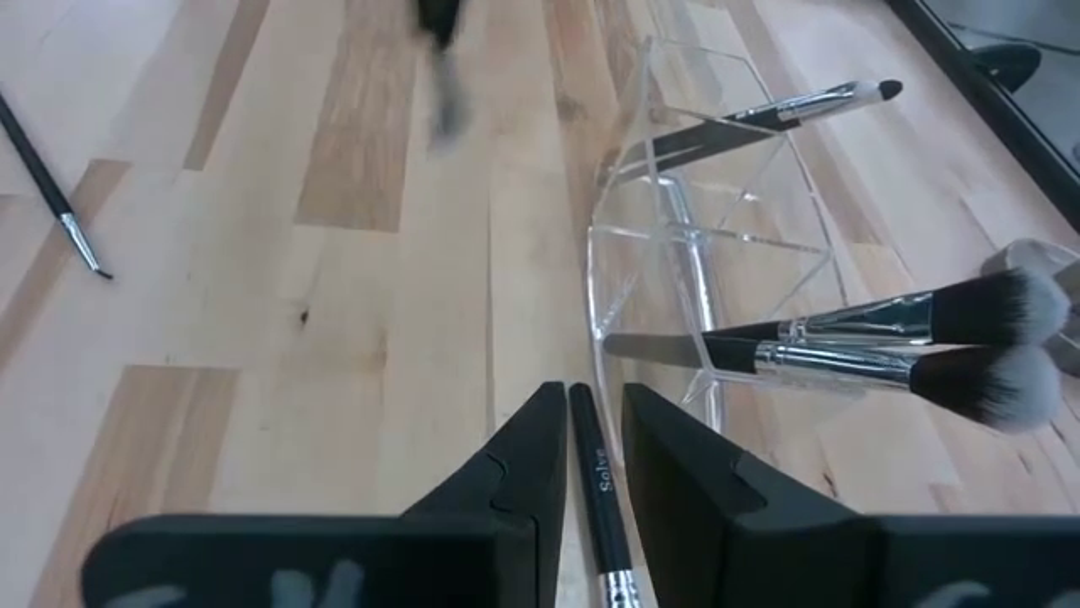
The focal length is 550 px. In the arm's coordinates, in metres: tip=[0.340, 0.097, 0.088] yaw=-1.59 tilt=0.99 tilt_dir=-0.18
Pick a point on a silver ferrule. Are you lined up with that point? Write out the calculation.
Silver ferrule: pixel (793, 362)
Spot straight below the gripper: (498, 525)
Error right in the picture ≈ 0.076 m
Error up in the picture ≈ 0.034 m
Picture right, in the arm's axes = (cos(yaw), sin(yaw)) = (cos(-1.59), sin(-1.59)) = (-0.019, -1.000)
Picture up, in the arm's axes = (-sin(yaw), cos(yaw)) = (1.000, -0.019)
Move = error right * picture right + error up * picture up = 0.076 * (-0.019, -1.000) + 0.034 * (1.000, -0.019) = (0.033, -0.077) m
New position = tip + move = (0.340, 0.097) + (0.033, -0.077) = (0.373, 0.020) m
Length of the move = sqrt(0.033^2 + (-0.077)^2) = 0.084 m
Lined up (within 0.02 m)? 0.084 >= 0.02, so no
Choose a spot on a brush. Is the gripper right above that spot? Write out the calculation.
Brush: pixel (1003, 309)
Spot straight below the gripper: (498, 525)
Error right in the picture ≈ 0.102 m
Error up in the picture ≈ 0.029 m
Picture right, in the arm's axes = (cos(yaw), sin(yaw)) = (cos(-1.59), sin(-1.59)) = (-0.019, -1.000)
Picture up, in the arm's axes = (-sin(yaw), cos(yaw)) = (1.000, -0.019)
Move = error right * picture right + error up * picture up = 0.102 * (-0.019, -1.000) + 0.029 * (1.000, -0.019) = (0.027, -0.103) m
New position = tip + move = (0.340, 0.097) + (0.027, -0.103) = (0.367, -0.006) m
Length of the move = sqrt(0.027^2 + (-0.103)^2) = 0.106 m
Lined up (within 0.02 m)? 0.106 >= 0.02, so no
